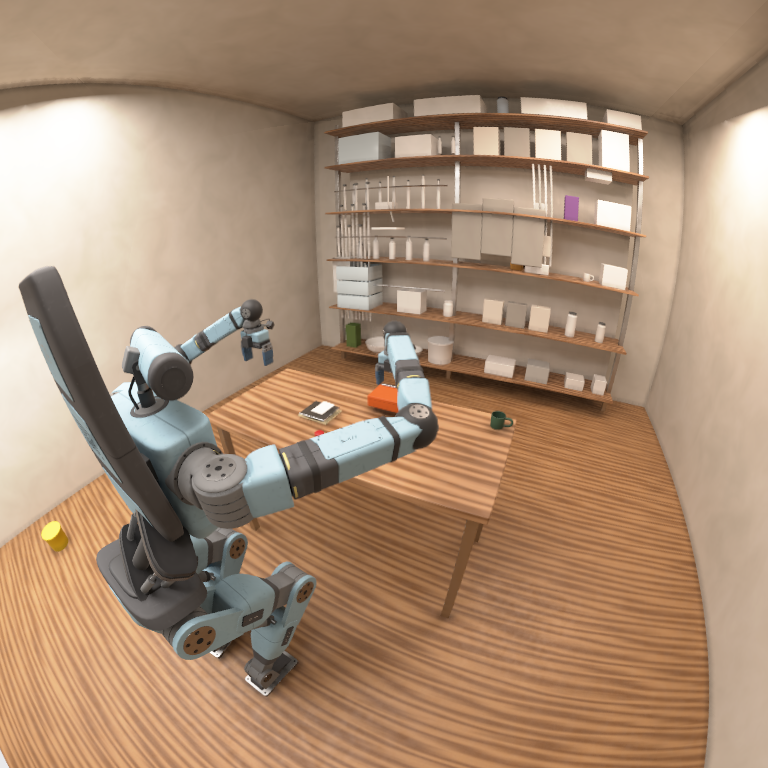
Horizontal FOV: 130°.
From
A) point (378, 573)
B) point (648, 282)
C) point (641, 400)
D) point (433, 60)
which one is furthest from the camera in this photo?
point (641, 400)

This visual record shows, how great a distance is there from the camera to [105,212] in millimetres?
1622

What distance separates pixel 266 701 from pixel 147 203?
318.0cm

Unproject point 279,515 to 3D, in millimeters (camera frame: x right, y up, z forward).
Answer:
(-625, -786, 1852)

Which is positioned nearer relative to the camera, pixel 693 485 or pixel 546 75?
pixel 693 485

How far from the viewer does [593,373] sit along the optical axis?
2972 millimetres

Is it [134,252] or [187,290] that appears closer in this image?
[134,252]

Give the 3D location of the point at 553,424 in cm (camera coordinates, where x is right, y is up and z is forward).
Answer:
(149.2, -35.7, 270.7)

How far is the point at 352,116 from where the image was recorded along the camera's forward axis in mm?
2548

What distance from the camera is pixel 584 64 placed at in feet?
4.38

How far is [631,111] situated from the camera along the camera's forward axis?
5.886ft

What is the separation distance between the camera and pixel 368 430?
0.67 m

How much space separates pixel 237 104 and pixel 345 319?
2867mm

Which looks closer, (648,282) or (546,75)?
(546,75)

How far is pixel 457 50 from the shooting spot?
5.087 feet

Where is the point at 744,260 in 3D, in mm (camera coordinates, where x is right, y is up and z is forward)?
(2252, 771, 1130)

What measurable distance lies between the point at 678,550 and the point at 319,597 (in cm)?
212.5

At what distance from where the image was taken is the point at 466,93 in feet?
7.69

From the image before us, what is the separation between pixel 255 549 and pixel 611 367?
138.47 inches

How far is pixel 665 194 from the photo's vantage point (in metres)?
2.02

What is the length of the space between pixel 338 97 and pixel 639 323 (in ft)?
12.36

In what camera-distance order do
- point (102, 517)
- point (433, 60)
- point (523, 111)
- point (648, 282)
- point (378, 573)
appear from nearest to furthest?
point (378, 573), point (102, 517), point (433, 60), point (523, 111), point (648, 282)

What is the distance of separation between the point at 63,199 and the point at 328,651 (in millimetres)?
3065
